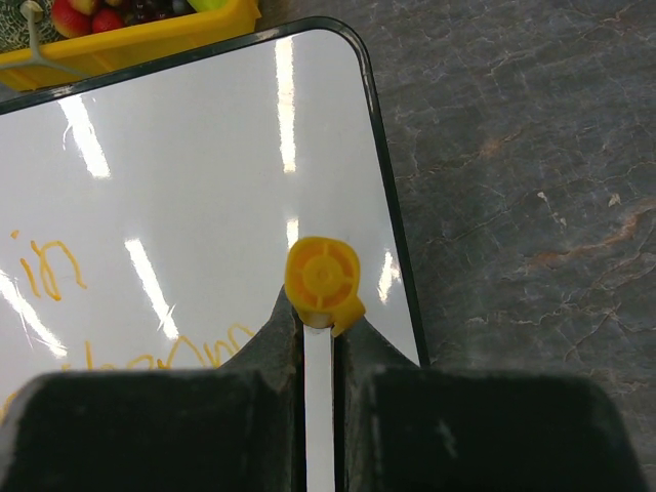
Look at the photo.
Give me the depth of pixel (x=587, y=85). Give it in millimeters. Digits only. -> 319
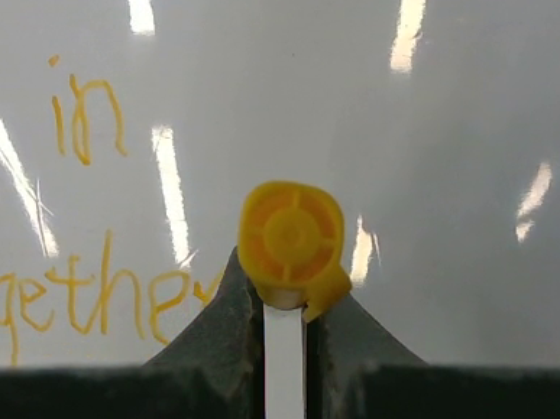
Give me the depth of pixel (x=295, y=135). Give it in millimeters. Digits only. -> 201
